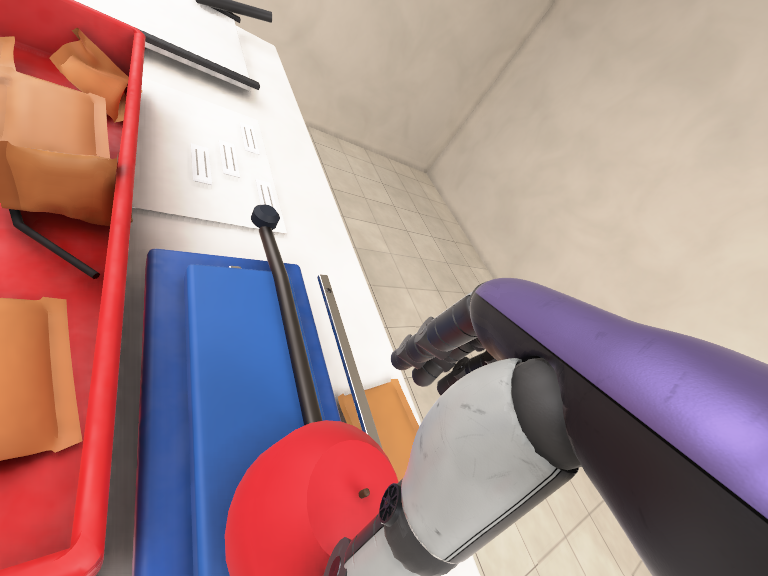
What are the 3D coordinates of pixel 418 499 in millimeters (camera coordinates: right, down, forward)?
(14, 87, 133)

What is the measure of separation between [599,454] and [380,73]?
3163 mm

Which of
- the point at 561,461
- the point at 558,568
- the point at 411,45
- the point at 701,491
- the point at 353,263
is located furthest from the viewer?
the point at 411,45

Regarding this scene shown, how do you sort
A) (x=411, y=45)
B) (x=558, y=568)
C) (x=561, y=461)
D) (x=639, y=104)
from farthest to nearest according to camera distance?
(x=411, y=45) → (x=639, y=104) → (x=558, y=568) → (x=561, y=461)

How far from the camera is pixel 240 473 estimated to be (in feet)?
1.02

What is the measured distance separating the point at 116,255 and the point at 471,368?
1.299ft

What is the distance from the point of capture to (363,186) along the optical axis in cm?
269.7

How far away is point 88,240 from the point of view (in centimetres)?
46.1

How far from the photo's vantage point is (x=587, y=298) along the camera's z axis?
2.35 m

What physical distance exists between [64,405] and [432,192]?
135.57 inches

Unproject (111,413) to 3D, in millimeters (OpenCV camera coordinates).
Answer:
(-230, 106, 274)

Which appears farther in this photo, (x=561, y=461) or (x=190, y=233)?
(x=190, y=233)

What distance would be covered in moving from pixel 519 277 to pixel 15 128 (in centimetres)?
286.2

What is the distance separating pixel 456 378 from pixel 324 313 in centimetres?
36.5

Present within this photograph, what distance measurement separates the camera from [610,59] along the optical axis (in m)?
2.33

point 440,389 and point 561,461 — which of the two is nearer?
point 561,461

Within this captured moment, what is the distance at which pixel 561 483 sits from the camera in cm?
11.3

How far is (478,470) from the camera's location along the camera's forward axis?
4.58 inches

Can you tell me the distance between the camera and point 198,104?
0.83 meters

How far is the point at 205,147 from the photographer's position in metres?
0.73

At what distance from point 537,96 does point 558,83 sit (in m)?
0.17

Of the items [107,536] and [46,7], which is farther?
[46,7]

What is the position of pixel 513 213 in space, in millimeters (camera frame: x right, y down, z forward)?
(1139, -655, 2851)
